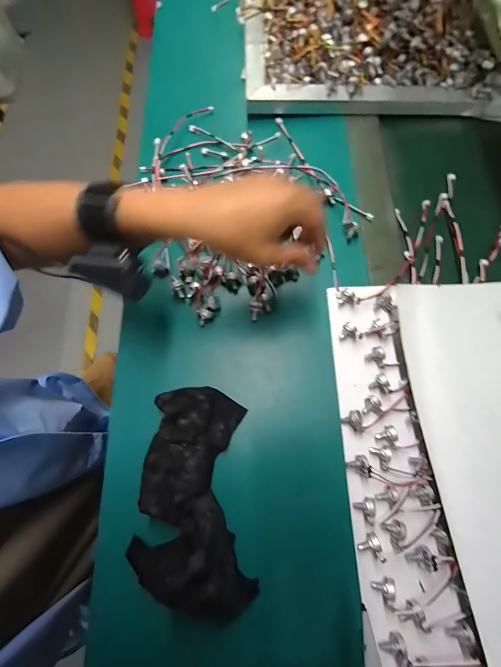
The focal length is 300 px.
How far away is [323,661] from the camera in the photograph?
0.717ft

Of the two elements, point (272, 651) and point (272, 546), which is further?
point (272, 546)

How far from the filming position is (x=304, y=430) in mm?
415

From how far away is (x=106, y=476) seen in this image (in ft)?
1.050

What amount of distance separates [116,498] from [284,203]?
0.334 meters

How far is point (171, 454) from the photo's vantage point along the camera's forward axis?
28.8 cm

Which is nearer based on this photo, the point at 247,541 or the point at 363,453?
the point at 363,453

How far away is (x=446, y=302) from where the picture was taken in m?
0.333

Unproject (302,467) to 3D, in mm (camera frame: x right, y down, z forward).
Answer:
(68, 177, 383)

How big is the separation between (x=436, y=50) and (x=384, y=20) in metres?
0.085

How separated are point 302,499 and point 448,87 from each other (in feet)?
1.991

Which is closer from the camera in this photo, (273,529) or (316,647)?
(316,647)

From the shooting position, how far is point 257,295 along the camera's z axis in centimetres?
35.0

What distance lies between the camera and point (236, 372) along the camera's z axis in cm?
45.3

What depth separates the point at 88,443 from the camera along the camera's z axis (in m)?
0.348

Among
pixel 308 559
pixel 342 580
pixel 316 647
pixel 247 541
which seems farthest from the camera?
pixel 247 541

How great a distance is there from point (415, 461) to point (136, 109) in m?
1.993

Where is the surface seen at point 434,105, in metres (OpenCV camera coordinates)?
(0.269, -0.332, 0.430)

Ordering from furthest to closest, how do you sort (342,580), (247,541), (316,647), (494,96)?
1. (494,96)
2. (247,541)
3. (342,580)
4. (316,647)

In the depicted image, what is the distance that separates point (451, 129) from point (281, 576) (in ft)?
2.040

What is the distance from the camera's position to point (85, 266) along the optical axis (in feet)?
0.887

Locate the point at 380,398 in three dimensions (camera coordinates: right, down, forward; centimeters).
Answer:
(14.0, 7.0, 31.2)

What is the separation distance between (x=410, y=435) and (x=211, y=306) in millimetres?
258
